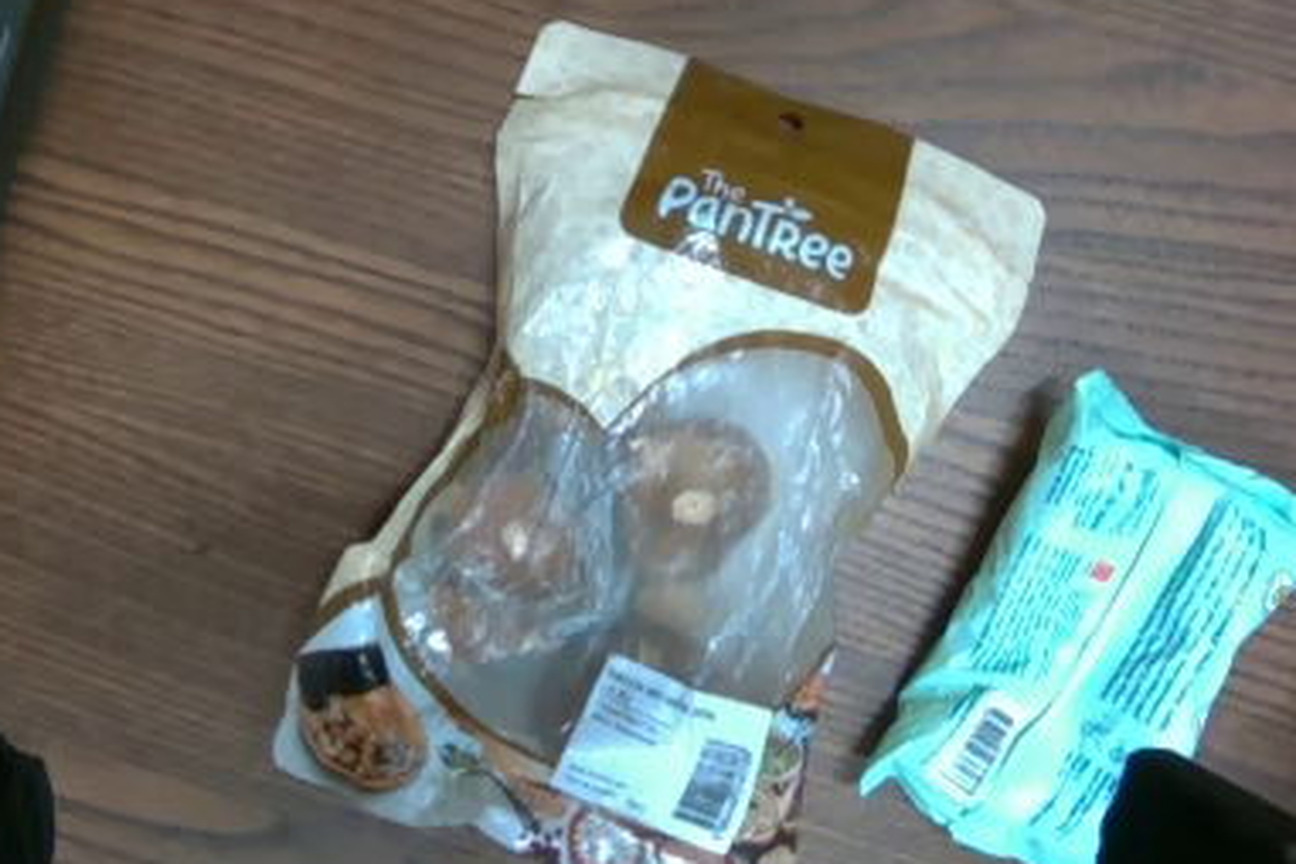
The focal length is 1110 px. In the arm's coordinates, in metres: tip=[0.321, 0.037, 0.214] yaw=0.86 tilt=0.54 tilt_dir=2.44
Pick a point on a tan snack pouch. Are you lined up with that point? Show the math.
Tan snack pouch: at (556, 682)
Where the gripper would land: (561, 599)
Offset right in the image ≈ -0.001 m
Offset up in the image ≈ -0.021 m
Image right, in the arm's axes = (cos(yaw), sin(yaw)) = (cos(0.86), sin(0.86)) = (0.652, 0.758)
Image up, in the arm's axes = (-sin(yaw), cos(yaw)) = (-0.758, 0.652)
Move = offset right × image right + offset up × image up = -0.001 × (0.652, 0.758) + (-0.021) × (-0.758, 0.652) = (0.015, -0.014) m
New position = tip + move = (0.321, 0.037) + (0.015, -0.014) = (0.336, 0.023) m
Distance to move = √(0.015² + (-0.014)²) = 0.021 m
Lined up (within 0.02 m)? 0.021 ≥ 0.02, so no
